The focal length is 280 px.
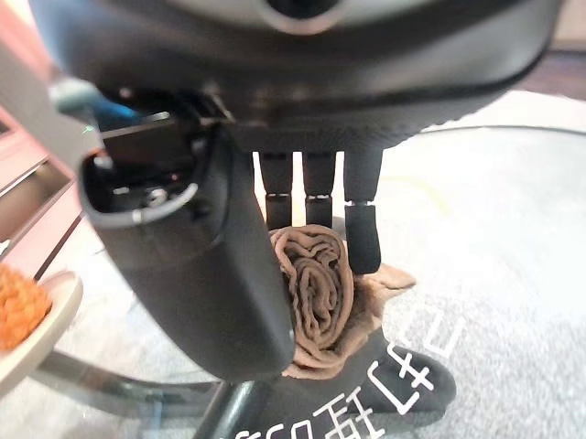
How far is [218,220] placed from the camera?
0.196ft

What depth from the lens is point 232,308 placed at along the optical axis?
72mm

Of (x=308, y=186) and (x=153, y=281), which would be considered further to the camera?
(x=308, y=186)

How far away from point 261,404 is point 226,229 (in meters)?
0.124

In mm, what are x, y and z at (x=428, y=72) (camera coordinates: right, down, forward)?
(25, -29, 51)

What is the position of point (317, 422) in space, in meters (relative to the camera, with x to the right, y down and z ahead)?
(0.012, 0.090, 0.127)

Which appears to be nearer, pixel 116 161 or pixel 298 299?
pixel 116 161

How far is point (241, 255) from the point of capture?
2.63 inches

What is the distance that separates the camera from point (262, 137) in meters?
0.067

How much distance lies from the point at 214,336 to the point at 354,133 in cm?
6.6

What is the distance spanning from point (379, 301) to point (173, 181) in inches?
4.03

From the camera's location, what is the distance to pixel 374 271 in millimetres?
128

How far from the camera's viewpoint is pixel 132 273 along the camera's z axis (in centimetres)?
6.2

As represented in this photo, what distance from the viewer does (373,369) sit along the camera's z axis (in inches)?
5.26

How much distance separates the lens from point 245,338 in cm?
8.1

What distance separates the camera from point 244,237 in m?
0.069

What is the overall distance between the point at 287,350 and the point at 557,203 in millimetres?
636

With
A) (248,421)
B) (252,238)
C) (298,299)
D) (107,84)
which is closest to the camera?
(107,84)

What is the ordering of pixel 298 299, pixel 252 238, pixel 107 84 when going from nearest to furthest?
pixel 107 84, pixel 252 238, pixel 298 299

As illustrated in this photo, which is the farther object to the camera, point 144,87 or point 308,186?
point 308,186

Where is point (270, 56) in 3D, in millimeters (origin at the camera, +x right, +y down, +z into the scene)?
(-4, -29, 47)

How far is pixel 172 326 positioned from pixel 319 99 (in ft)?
0.215

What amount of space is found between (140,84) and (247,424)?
15.4cm
